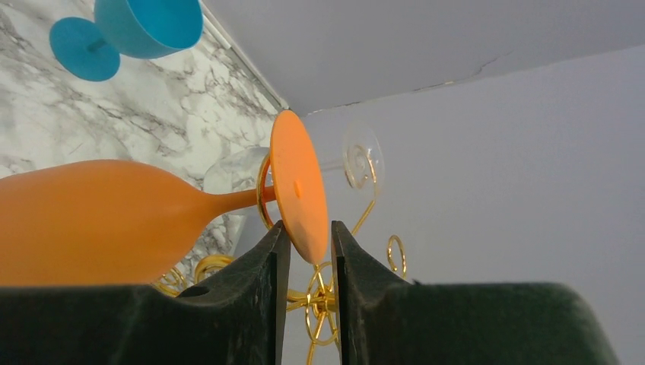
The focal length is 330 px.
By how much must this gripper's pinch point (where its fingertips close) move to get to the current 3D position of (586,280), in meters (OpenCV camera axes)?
(0.290, 0.086, 0.205)

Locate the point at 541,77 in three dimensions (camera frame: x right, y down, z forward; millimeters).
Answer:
(339, -168, 509)

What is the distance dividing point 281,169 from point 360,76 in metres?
0.535

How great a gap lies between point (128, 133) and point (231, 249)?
25.1 cm

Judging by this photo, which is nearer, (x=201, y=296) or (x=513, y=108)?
(x=201, y=296)

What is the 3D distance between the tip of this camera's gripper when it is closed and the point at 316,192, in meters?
0.036

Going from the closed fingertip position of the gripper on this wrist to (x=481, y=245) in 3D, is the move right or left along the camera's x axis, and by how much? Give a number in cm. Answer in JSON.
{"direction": "right", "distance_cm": 21.2}

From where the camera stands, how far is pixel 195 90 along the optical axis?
53.3 cm

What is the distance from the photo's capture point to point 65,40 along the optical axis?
0.378 m

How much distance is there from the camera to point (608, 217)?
37.3 centimetres

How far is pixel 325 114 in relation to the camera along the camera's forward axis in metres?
0.740

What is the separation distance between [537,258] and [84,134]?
561 mm

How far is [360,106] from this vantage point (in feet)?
2.284

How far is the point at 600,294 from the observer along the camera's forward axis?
34.2cm

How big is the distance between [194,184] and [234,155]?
0.097 meters

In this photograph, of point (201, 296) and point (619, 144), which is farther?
point (619, 144)

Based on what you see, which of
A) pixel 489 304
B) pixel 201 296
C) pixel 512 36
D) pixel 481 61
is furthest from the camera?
pixel 481 61

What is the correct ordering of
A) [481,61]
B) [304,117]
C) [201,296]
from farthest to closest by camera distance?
1. [304,117]
2. [481,61]
3. [201,296]

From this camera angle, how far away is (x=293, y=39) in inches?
23.39

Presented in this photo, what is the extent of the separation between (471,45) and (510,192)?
0.806 feet

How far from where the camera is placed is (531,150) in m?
0.460

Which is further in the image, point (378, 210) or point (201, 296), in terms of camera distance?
point (378, 210)

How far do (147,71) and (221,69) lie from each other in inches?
5.68

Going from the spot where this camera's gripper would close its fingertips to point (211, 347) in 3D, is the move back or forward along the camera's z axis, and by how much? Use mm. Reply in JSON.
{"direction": "back", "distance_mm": 97}

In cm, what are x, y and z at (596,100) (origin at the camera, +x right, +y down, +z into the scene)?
(37.4, -11.5, 44.7)

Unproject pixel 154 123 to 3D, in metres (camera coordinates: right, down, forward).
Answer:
(-0.243, -0.087, 0.468)

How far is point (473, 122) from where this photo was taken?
53.4cm
